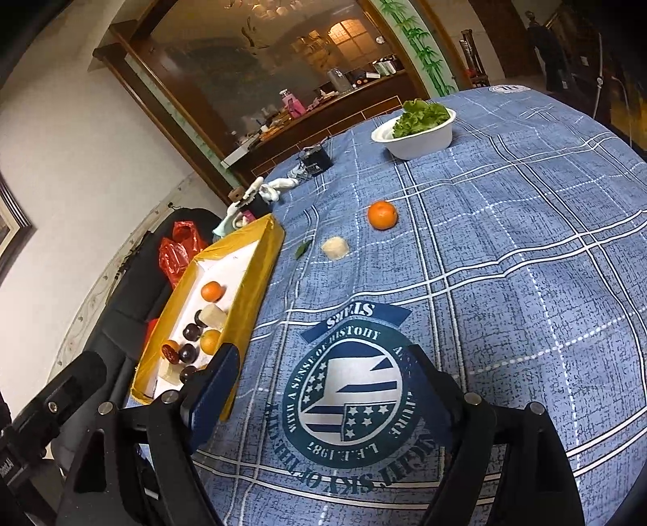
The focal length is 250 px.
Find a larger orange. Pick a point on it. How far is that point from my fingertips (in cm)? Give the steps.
Where the fingertips would meet: pixel (321, 347), depth: about 12.9 cm
Larger orange: pixel (383, 214), depth: about 26.2 cm
Forward = object depth - fingertip depth = 26.2 - 12.9 = 13.3 cm
Right of the fingertips: about 6.9 cm
Down from the fingertips: about -10.8 cm
Total distance = sqrt(forward^2 + right^2 + down^2) = sqrt(13.3^2 + 6.9^2 + (-10.8)^2) = 18.5 cm
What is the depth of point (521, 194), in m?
0.184
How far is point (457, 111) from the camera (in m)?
0.381
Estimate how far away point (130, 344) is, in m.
0.915
